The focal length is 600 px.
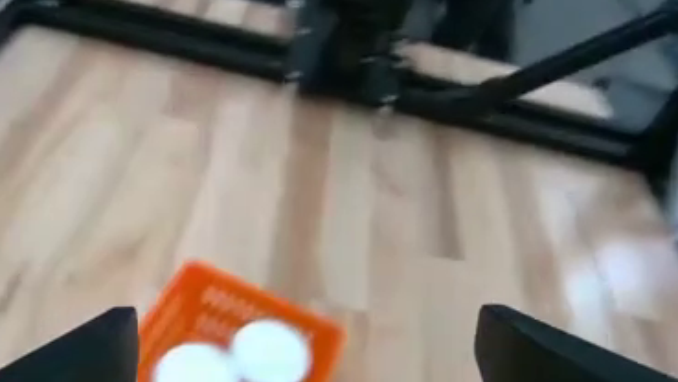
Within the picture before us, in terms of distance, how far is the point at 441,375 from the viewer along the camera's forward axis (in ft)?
1.440

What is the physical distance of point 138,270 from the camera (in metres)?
0.428

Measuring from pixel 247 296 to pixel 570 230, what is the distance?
374 millimetres

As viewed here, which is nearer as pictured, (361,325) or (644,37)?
(361,325)

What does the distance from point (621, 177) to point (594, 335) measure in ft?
0.877

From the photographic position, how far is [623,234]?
2.101ft

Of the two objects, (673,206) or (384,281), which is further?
(673,206)

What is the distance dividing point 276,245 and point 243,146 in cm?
13.1

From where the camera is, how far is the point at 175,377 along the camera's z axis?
0.300 meters

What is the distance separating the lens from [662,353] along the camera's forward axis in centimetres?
52.3

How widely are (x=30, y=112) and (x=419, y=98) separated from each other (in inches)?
16.16

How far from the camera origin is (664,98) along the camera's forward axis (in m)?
0.740

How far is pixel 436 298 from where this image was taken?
496 millimetres

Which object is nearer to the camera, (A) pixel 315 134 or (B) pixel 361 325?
(B) pixel 361 325

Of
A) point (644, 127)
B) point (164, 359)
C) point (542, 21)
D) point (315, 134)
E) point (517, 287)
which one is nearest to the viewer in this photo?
point (164, 359)

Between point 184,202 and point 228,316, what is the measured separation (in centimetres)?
14.4

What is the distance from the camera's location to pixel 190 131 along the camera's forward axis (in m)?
0.571

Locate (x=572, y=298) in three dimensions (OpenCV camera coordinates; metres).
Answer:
(0.201, 0.095, 0.543)

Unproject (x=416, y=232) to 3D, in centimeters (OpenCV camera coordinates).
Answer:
(6.7, 3.8, 55.1)

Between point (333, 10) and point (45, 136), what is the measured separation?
31.4 centimetres

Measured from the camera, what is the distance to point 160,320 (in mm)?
349

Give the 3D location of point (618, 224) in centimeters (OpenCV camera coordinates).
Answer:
(28.2, 3.6, 64.9)

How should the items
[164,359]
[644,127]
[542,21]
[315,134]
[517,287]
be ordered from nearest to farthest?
[164,359]
[517,287]
[315,134]
[644,127]
[542,21]
